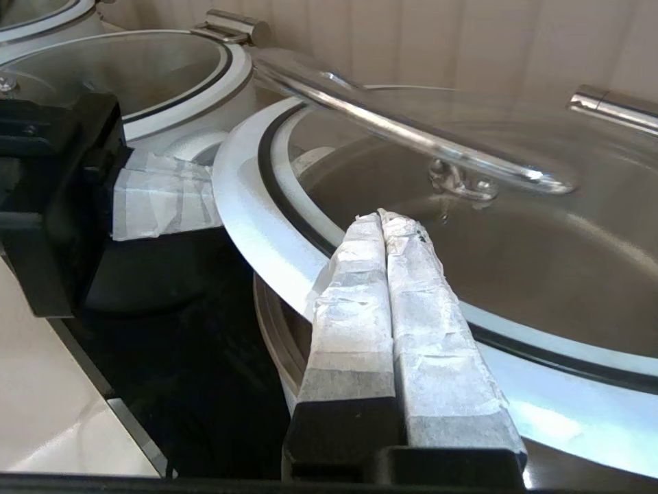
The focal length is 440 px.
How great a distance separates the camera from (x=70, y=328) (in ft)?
1.251

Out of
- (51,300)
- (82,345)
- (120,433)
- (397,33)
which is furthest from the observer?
(397,33)

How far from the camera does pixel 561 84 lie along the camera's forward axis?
15.59 inches

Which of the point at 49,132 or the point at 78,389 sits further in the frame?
the point at 78,389

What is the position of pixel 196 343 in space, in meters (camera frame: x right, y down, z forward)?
(-0.108, 0.079, 0.364)

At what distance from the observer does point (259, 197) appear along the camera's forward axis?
0.174 m

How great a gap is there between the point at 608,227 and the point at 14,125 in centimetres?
33.9

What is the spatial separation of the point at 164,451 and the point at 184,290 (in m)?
0.154

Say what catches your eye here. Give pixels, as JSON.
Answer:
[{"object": "metal handle", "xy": [400, 130]}]

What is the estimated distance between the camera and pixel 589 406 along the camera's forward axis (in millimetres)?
110

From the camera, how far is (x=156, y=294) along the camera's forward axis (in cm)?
40.8

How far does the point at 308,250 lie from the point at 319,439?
0.286 feet

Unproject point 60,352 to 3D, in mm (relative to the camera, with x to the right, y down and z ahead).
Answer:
(-216, 85, 362)

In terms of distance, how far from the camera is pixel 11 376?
34.9 cm

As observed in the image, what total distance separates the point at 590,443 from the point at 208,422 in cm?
26.0

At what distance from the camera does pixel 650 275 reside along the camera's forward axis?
269mm

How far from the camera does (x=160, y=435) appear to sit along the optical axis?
0.301m

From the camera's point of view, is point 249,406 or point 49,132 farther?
point 249,406
